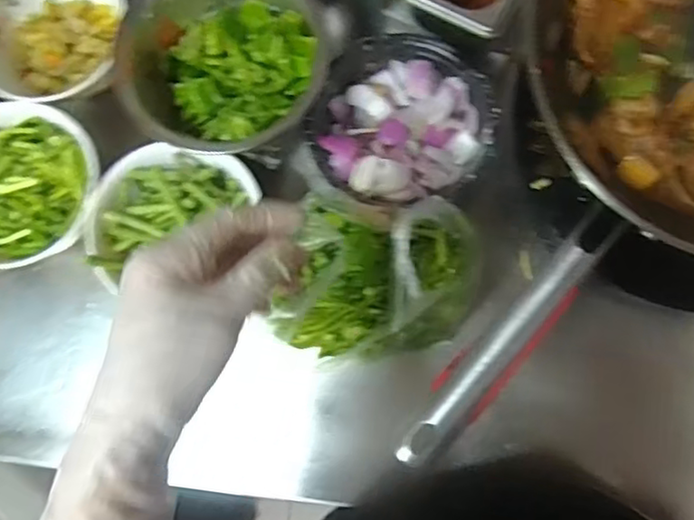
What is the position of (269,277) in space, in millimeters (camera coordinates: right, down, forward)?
(-38, 9, 339)

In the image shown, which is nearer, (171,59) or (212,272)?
(212,272)

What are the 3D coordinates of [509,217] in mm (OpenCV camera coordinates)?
(172, -45, 645)

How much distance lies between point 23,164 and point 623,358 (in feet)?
1.900

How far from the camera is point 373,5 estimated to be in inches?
25.75

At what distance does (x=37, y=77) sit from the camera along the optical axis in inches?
25.47

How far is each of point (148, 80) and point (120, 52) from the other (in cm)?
3.2

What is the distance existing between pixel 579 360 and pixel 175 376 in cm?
41.4

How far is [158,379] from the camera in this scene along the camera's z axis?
310 millimetres

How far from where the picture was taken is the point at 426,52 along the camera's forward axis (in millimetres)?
578

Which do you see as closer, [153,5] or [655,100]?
[655,100]

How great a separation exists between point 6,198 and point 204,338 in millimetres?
371

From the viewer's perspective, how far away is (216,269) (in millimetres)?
351

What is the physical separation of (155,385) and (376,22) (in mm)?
479

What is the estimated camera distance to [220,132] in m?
0.586

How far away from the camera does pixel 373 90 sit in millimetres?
619

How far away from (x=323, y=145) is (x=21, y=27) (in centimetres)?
30.7

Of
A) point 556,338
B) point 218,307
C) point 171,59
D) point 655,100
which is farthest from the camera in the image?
point 171,59

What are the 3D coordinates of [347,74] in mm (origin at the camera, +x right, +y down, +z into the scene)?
(4, -179, 620)

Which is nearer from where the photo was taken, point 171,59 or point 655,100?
point 655,100

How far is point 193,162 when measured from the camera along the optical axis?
0.586 metres

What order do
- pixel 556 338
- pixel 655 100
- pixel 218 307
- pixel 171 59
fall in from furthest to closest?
1. pixel 171 59
2. pixel 556 338
3. pixel 655 100
4. pixel 218 307

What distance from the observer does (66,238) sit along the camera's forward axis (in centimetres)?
58.3
